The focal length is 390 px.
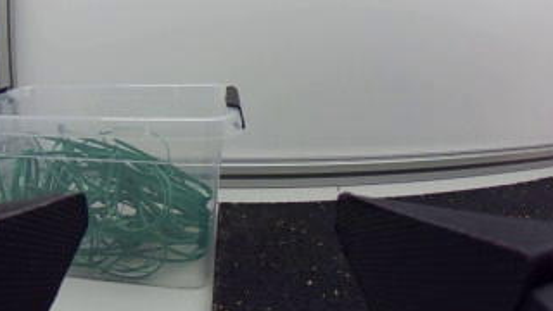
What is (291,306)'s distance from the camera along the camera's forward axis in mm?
332

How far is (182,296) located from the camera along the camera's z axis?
350 millimetres

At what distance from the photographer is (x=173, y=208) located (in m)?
0.327

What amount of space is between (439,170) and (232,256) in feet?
1.408

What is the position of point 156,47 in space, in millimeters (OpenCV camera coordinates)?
(-188, -169, 579)

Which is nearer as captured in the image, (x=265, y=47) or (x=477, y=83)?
(x=265, y=47)

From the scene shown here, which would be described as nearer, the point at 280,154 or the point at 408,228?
the point at 408,228

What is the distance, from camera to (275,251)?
1.378 ft

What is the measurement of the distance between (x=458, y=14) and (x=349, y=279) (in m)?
0.510

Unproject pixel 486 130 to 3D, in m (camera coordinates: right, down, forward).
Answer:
(0.419, -0.035, 0.699)

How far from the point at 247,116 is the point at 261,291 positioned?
13.40 inches

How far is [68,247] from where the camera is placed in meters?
0.088

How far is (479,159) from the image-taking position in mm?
666

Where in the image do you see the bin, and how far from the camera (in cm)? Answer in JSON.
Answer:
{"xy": [108, 177], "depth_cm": 30.8}

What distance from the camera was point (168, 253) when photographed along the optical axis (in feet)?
1.140

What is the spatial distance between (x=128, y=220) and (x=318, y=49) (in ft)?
1.364

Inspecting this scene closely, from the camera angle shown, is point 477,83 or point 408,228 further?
point 477,83

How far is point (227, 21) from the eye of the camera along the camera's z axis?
0.581 metres
